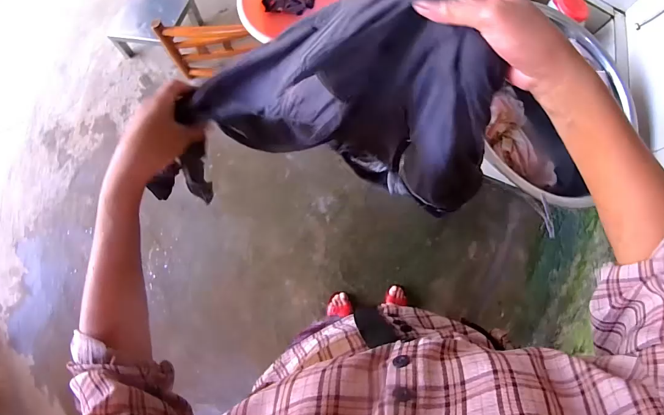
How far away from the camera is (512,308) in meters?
1.392

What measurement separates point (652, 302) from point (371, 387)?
24.7 cm

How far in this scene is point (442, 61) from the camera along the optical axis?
26.9cm

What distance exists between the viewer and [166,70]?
1.520m

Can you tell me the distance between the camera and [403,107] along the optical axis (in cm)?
42.1

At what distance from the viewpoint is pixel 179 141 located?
0.368 meters

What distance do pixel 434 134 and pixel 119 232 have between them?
315mm

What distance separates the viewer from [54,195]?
144.9 cm

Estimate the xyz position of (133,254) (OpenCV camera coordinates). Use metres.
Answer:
(-0.198, 0.049, 0.335)

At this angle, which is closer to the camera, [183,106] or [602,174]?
[602,174]

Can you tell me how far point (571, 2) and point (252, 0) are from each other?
1.240m

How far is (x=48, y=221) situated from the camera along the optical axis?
144.8cm

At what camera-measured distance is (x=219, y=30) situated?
3.963 feet

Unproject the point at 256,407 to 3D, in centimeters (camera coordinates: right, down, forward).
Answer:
(-5.8, 14.4, 24.2)

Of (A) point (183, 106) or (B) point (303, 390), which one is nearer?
(B) point (303, 390)

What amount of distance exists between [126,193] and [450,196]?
39.0 cm

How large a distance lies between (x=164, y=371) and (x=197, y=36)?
4.070ft

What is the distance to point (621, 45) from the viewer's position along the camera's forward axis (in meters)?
1.166

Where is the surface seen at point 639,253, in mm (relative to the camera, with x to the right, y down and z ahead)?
(261, 47, 242)

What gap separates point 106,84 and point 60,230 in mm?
722
